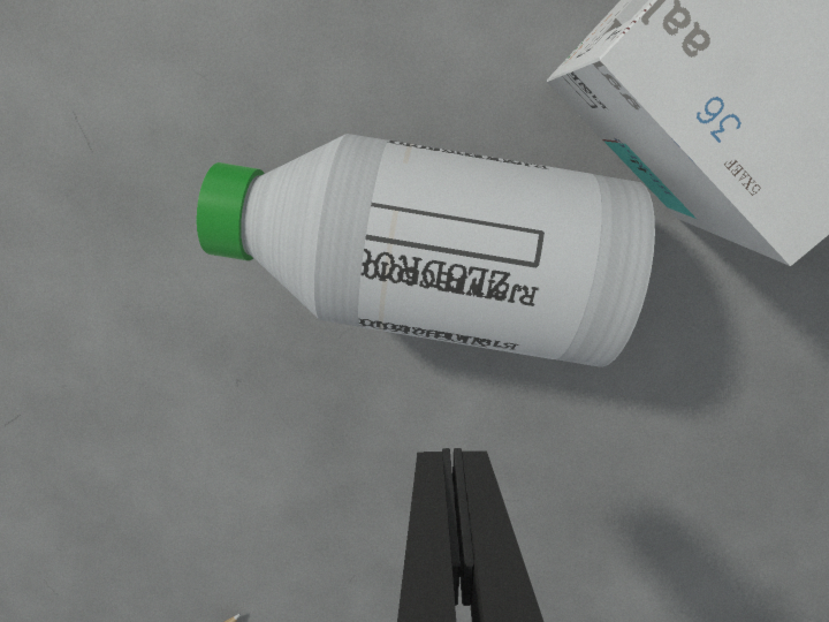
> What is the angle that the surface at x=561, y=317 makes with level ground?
about 17°
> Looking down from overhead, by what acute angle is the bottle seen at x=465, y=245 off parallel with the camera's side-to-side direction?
about 9°
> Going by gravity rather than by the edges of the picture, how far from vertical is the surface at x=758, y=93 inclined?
about 90°
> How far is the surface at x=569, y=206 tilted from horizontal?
about 45°
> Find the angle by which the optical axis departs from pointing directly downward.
about 19°
